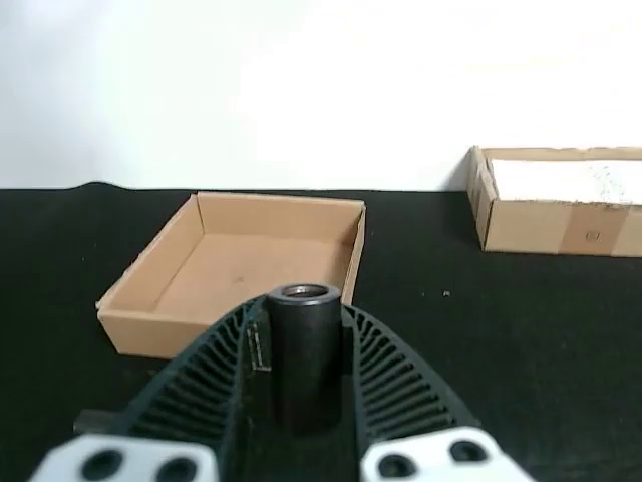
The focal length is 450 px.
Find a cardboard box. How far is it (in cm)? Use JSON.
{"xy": [228, 248], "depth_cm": 41.1}
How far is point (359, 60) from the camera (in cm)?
41.0
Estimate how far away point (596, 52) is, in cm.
39.3
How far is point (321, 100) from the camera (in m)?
0.432
